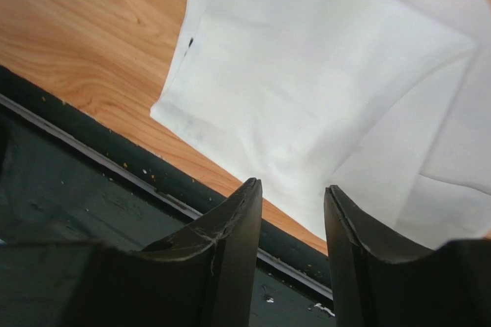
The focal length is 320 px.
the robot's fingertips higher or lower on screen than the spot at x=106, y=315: higher
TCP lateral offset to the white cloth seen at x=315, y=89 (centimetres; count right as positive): 1.3
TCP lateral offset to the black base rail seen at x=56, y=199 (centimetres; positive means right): -19.5
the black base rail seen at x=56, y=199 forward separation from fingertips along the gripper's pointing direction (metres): 0.054
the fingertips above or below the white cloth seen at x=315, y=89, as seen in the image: below
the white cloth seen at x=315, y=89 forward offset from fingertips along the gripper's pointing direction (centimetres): 6.8
